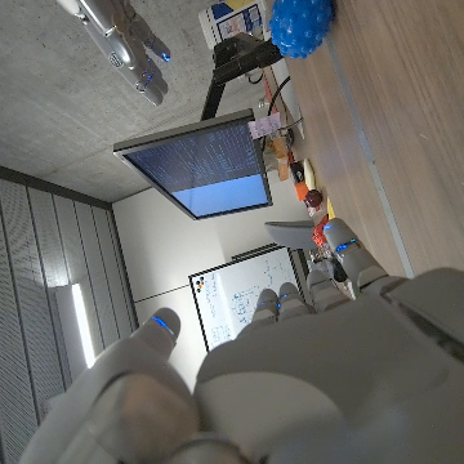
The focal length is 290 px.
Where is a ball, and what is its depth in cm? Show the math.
Location: (302, 25)
Opposite edges: (271, 29), (329, 29)
Span in pixels = 329 - 271 = 58 px
Actual span ≈ 5.6 cm
Distance = focal length * actual span / span in pixels = 290 * 5.6 / 58 = 28.0 cm
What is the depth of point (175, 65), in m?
1.343
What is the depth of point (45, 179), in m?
1.988
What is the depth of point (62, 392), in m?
1.656
